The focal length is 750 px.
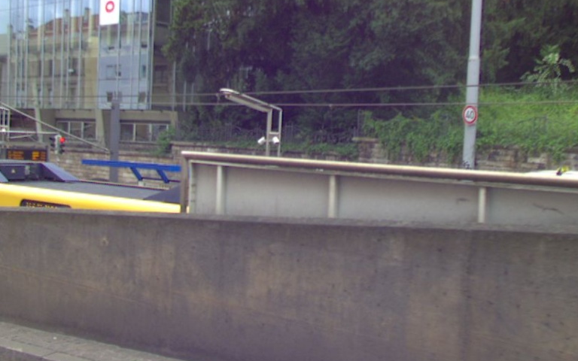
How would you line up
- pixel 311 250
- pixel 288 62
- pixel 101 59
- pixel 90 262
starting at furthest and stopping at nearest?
pixel 101 59 > pixel 288 62 > pixel 90 262 > pixel 311 250

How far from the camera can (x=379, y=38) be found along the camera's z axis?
2955 centimetres

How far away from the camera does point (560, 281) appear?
3.83 meters

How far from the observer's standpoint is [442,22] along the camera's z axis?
26.0 meters

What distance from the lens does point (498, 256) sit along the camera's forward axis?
402 cm

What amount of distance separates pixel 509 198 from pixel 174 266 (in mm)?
2440

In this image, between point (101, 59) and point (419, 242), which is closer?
point (419, 242)

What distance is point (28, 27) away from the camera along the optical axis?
40.2m

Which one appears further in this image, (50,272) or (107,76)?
(107,76)

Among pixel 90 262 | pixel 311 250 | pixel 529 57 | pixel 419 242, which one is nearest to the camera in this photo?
pixel 419 242

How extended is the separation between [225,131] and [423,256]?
2933 centimetres

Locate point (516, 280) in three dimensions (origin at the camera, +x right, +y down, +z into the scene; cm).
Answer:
(116, 50, 394)

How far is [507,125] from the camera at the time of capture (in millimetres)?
25102

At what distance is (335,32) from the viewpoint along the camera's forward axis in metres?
27.2

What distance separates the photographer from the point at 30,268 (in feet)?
21.6

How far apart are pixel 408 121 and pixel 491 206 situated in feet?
73.5

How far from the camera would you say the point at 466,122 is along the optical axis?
27.9m

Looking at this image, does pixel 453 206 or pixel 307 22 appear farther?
pixel 307 22

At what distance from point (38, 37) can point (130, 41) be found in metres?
8.47

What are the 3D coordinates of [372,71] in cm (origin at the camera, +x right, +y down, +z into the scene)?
(300, -386, 2740)

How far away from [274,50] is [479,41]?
27.9ft

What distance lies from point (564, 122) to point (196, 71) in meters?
15.5

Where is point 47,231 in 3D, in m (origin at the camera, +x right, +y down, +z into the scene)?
(-2.11, 0.43, 6.45)
